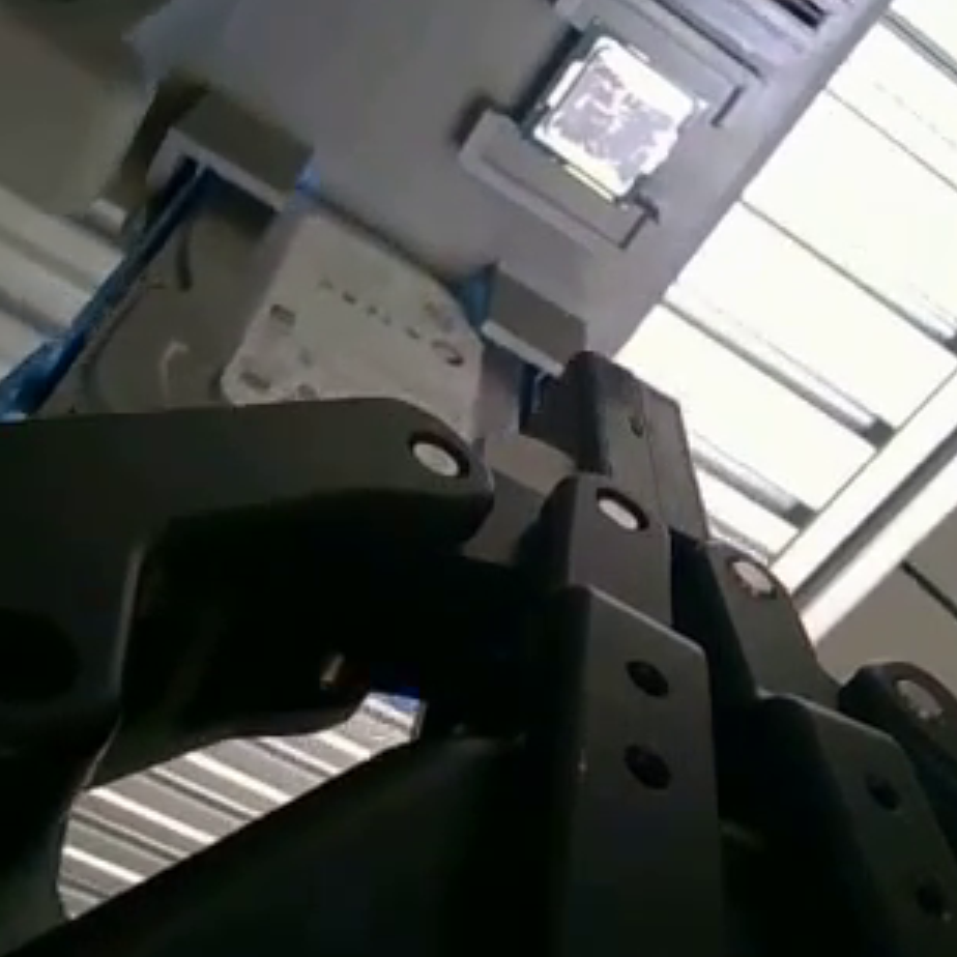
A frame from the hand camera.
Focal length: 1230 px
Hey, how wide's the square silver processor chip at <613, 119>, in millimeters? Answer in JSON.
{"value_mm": 36}

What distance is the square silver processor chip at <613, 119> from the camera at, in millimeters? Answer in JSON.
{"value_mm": 327}

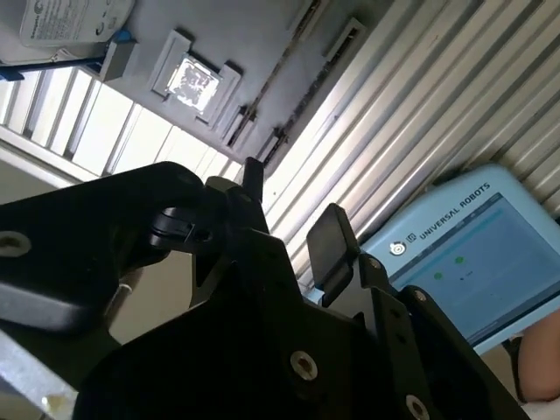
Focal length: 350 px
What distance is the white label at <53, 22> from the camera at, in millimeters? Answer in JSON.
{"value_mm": 194}

